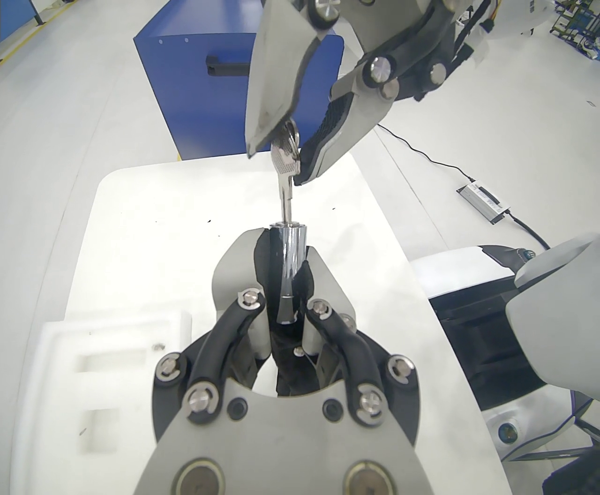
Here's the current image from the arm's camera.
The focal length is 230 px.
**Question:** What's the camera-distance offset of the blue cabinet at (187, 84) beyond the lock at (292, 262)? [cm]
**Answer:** 34.9 cm

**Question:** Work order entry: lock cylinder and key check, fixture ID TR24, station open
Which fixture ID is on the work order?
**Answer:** TR24

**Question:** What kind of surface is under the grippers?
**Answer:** A plain white tabletop.

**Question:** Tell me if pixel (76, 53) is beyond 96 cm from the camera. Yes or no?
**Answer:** yes

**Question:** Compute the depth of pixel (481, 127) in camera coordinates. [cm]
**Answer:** 179.6 cm

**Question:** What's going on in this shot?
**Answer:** One robot gripper holds a shiny metal cylinder while another gripper holds a key at its end, above a white table.

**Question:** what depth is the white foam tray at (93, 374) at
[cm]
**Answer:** 27.9 cm

